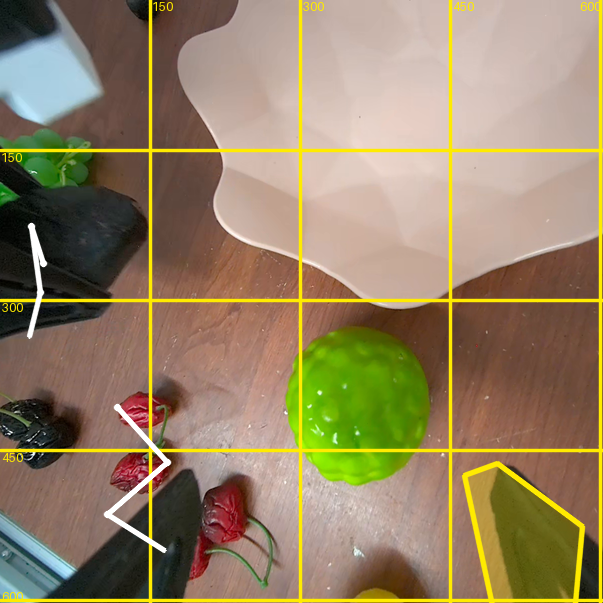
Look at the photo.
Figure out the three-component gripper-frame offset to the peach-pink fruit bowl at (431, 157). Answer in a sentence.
The arm brings its fingertips to the peach-pink fruit bowl at (431, 157) by translating the gripper 6 cm right, 6 cm up and 17 cm forward.

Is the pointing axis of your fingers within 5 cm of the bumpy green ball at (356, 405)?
yep

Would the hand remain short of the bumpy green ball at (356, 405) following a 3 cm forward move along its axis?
yep

